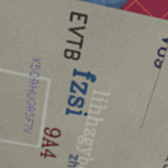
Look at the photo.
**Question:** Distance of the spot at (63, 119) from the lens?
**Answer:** approx. 20.7 cm

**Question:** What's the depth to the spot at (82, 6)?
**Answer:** approx. 17.4 cm

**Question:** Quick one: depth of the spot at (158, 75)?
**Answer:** approx. 18.8 cm

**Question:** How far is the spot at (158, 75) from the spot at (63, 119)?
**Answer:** approx. 5.9 cm

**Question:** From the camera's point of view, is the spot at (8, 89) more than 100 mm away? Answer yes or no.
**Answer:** yes

